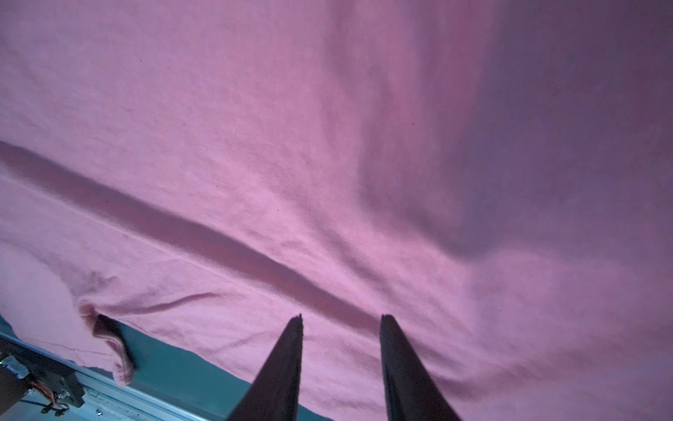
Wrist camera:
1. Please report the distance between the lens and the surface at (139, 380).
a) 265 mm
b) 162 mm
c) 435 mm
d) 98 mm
a) 265 mm
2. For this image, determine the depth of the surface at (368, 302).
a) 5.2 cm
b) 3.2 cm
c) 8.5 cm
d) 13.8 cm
d) 13.8 cm
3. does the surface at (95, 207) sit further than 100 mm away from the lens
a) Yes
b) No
a) Yes
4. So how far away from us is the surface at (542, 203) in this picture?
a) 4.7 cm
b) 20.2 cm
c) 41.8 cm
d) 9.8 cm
d) 9.8 cm
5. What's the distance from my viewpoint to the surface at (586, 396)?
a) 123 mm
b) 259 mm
a) 123 mm
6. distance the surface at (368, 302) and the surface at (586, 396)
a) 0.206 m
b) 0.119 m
b) 0.119 m
